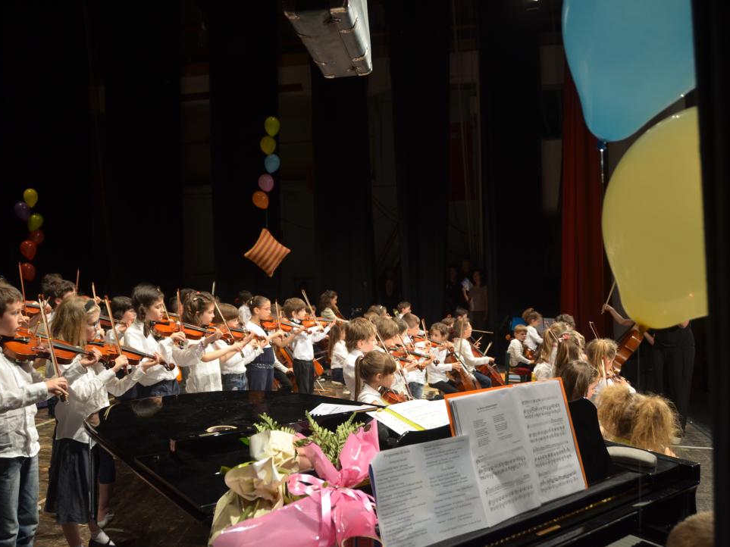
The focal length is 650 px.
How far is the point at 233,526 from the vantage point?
135 centimetres

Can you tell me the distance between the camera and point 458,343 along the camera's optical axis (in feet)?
23.7

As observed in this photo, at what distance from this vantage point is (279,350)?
7412mm

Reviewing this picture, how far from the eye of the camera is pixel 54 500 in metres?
3.01

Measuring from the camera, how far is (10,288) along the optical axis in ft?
9.13

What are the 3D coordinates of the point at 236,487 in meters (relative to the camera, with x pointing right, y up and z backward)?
(-0.27, -0.46, -1.39)

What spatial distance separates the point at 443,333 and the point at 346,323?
6.16 ft

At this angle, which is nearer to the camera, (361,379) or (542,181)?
(361,379)

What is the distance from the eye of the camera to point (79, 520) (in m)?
2.98

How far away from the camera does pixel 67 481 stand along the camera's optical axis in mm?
3037

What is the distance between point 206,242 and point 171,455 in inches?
503

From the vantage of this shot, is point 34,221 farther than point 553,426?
Yes

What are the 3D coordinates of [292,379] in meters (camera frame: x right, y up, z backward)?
(-0.78, -1.15, -7.08)

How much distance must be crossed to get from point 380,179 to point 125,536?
12289 mm

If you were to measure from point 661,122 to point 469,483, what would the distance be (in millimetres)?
879

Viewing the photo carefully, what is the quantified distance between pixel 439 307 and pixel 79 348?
23.7 feet

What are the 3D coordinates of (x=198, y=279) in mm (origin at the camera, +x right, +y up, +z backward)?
(-3722, -128, -14509)

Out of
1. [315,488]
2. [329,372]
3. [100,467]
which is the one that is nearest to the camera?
[315,488]

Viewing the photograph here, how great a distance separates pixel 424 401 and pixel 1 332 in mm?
1814

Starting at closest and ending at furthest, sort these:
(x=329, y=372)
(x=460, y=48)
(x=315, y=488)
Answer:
(x=315, y=488), (x=329, y=372), (x=460, y=48)

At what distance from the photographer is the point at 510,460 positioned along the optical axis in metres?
1.60

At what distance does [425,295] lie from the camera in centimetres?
1012

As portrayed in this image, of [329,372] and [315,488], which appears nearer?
[315,488]
